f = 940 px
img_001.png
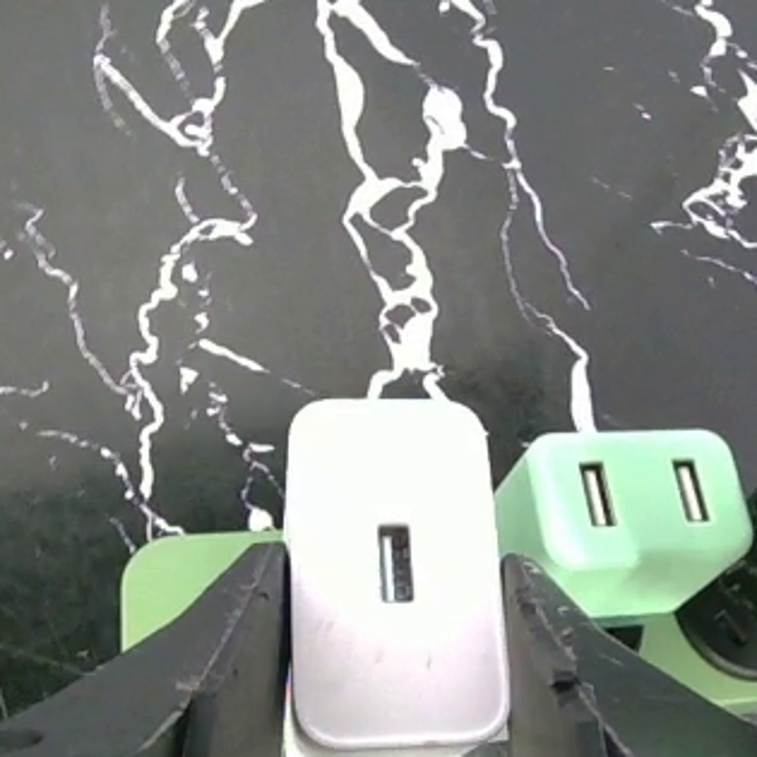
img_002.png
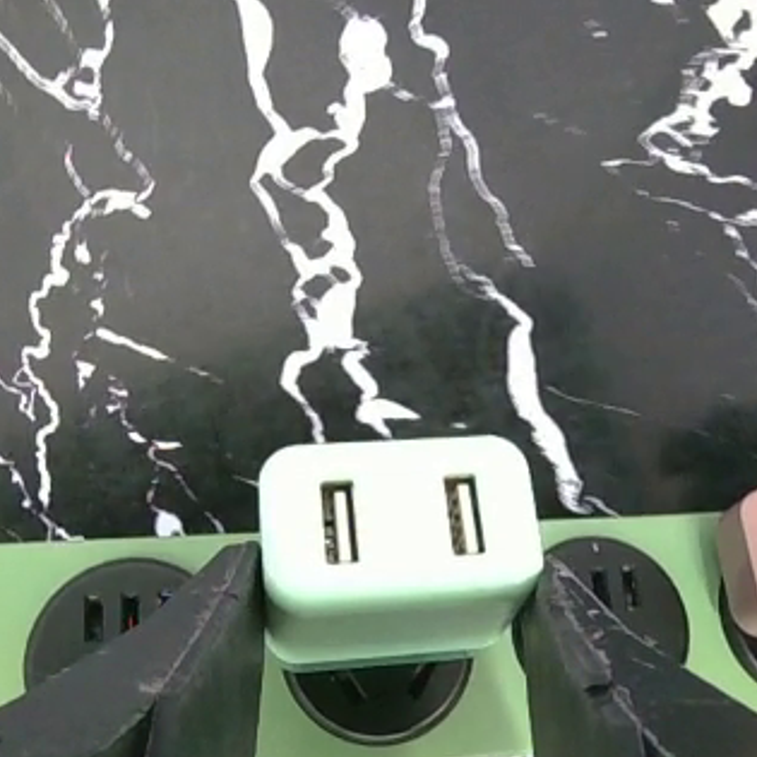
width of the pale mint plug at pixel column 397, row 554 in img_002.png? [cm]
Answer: 4.0 centimeters
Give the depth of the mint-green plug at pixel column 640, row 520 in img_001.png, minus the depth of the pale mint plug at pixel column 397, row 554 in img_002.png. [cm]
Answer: 3.2 centimeters
